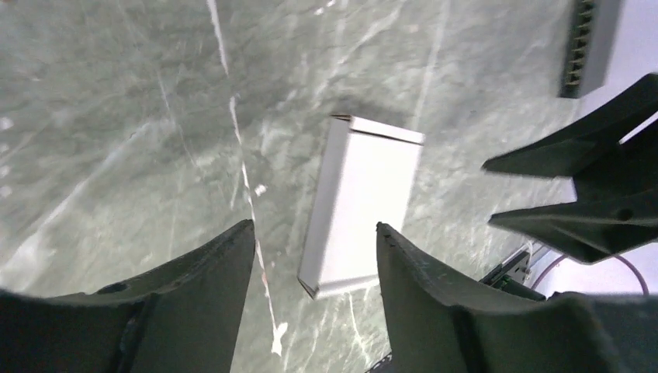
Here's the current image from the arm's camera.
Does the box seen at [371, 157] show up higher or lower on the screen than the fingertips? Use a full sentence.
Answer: In the picture, the box seen at [371, 157] appears higher than the fingertips.
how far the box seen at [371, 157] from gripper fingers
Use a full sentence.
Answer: From the end effector fingertips to the box it is 0.109 m.
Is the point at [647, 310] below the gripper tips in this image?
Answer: Yes.
